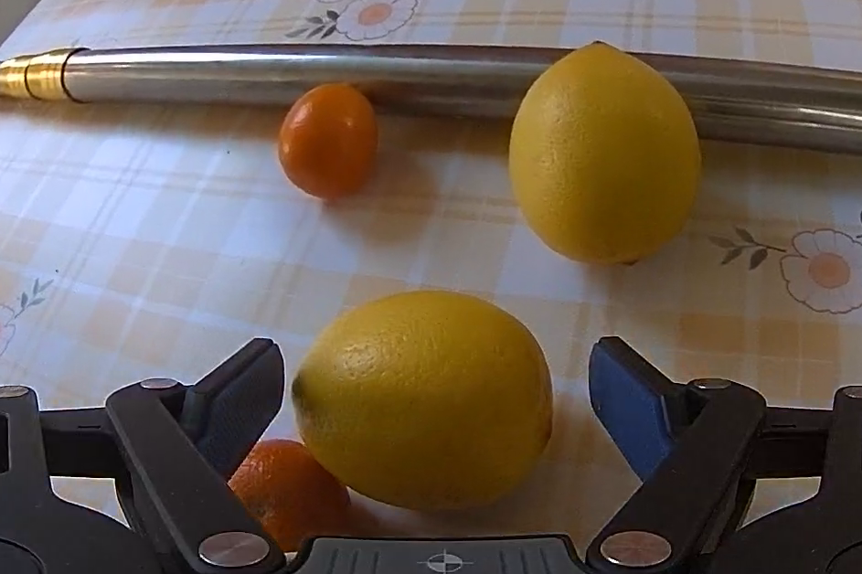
(1) How about the small orange located at 328,133, does it exceed 8 centimetres across? True or false?
Solution: false
(2) How broad is the lemon located at 424,398 in centimeters? Don't use digits.
Solution: six centimetres
(3) Can you tell how far the small orange located at 328,133 is from the camera in centimeters? Don't use digits.
Solution: twenty-three centimetres
